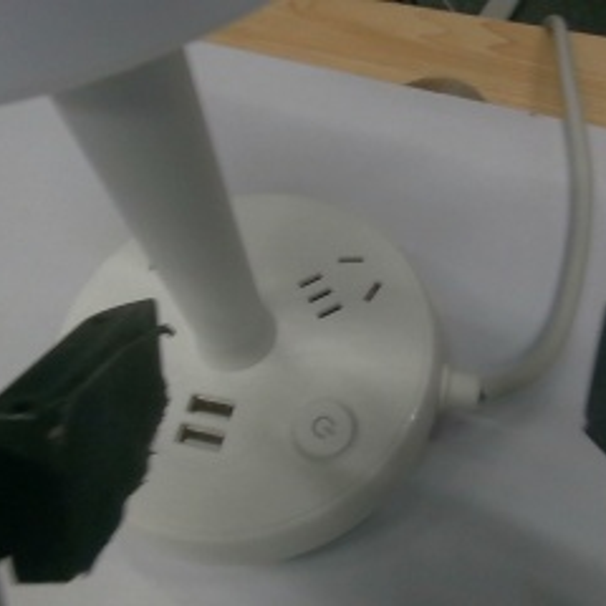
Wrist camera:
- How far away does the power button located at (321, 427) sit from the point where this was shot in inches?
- From the lens, the power button located at (321, 427) is about 6 inches away.
